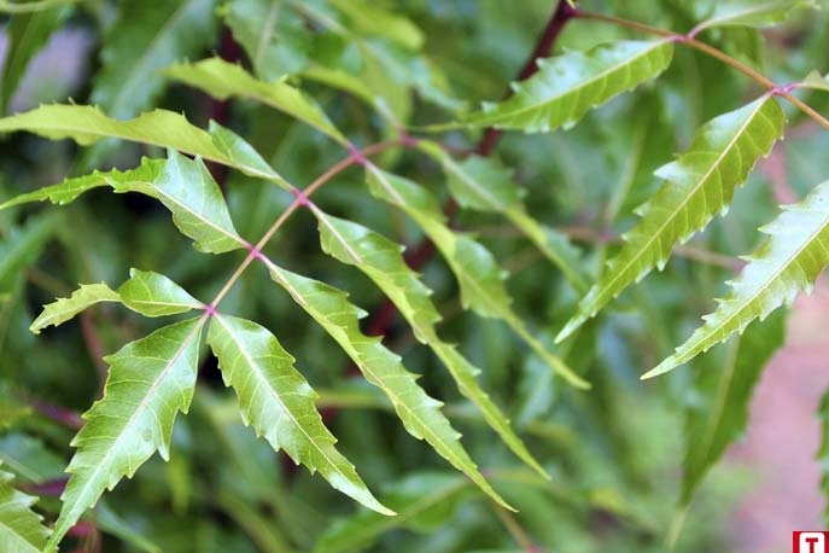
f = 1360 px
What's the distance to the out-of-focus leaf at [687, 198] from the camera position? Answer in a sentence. Looking through the camera, the out-of-focus leaf at [687, 198] is about 259 mm away.
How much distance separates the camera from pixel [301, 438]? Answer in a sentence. The camera is separated from pixel [301, 438] by 240 mm.
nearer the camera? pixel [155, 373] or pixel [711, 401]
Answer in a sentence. Of pixel [155, 373] and pixel [711, 401], the lower depth value goes to pixel [155, 373].
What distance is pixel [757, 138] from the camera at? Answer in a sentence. In this image, the depth of pixel [757, 138] is roughly 260 mm.
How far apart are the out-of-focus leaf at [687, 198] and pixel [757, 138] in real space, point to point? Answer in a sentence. The segment joining the out-of-focus leaf at [687, 198] and pixel [757, 138] has a length of 18 mm.
